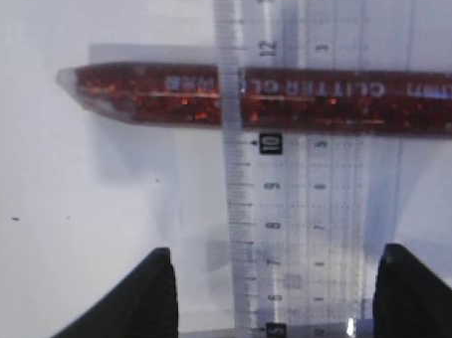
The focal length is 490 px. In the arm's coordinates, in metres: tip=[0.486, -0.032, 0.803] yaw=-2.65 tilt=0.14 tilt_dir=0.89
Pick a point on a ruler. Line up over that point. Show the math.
Ruler: pixel (291, 187)
Where the gripper would land: (273, 255)
Error right in the picture ≈ 0.004 m
Error up in the picture ≈ 0.017 m
Picture right, in the arm's axes = (cos(yaw), sin(yaw)) = (cos(-2.65), sin(-2.65)) = (-0.882, -0.472)
Picture up, in the arm's axes = (-sin(yaw), cos(yaw)) = (0.472, -0.882)
Move = error right × picture right + error up × picture up = 0.004 × (-0.882, -0.472) + 0.017 × (0.472, -0.882) = (0.004, -0.017) m
New position = tip + move = (0.486, -0.032) + (0.004, -0.017) = (0.490, -0.049) m
Distance to move = √(0.004² + (-0.017)²) = 0.017 m
Lined up to begin with (within 0.02 m)? 0.017 < 0.02, so yes
